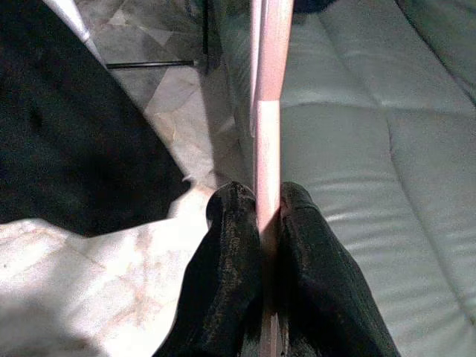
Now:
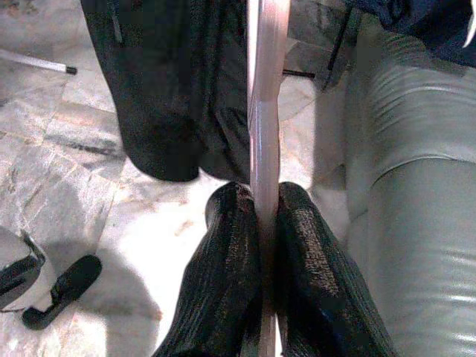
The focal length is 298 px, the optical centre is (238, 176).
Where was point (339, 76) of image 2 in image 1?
[218, 59]
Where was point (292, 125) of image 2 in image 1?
[183, 114]
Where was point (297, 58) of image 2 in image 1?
[174, 48]
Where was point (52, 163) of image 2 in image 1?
out of view
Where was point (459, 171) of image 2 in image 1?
[312, 114]
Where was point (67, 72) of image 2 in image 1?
out of view
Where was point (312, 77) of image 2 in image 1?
[192, 64]
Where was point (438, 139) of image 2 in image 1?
[290, 90]
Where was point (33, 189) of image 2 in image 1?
out of view
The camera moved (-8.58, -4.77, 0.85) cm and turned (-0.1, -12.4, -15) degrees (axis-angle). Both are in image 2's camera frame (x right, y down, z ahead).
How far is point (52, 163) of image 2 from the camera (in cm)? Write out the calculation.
Match in image 1: out of view, so can't triangulate
Depth ≈ 81.2 cm
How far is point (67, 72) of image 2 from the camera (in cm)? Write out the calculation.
Match in image 1: out of view, so can't triangulate
Depth ≈ 93.6 cm
